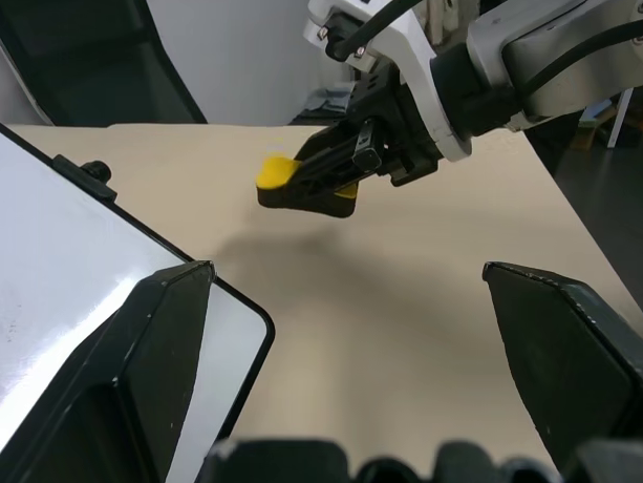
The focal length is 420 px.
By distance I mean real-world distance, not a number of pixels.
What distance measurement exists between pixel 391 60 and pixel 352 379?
0.549ft

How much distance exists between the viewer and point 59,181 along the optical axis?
0.198 meters

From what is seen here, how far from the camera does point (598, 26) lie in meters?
0.169

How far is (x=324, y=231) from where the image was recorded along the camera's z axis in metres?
0.343

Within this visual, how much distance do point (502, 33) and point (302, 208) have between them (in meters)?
0.143

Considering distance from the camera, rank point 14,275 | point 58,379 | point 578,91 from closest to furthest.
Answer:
point 58,379
point 14,275
point 578,91

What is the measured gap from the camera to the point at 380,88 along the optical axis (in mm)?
212

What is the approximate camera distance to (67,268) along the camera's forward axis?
0.566 feet

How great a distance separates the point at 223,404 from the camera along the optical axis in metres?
0.175

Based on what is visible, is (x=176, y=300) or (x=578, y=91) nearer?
(x=176, y=300)

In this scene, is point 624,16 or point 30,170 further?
point 30,170

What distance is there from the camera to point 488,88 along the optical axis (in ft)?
0.638

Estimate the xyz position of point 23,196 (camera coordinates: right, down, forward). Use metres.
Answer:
(-0.134, -0.020, 0.182)

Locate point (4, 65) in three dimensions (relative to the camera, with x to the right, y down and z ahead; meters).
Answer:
(-0.548, -0.305, 0.701)

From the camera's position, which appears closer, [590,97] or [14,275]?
[14,275]

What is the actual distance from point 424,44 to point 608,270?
0.217m

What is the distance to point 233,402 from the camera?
17.7 cm

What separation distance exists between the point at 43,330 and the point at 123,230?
6.3 cm

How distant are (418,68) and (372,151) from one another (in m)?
0.043

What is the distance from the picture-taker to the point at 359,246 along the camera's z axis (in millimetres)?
325

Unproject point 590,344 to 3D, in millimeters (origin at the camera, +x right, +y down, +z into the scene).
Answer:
(43, 17, 66)

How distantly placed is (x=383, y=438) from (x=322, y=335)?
70 millimetres

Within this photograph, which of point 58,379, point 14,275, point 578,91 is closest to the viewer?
point 58,379
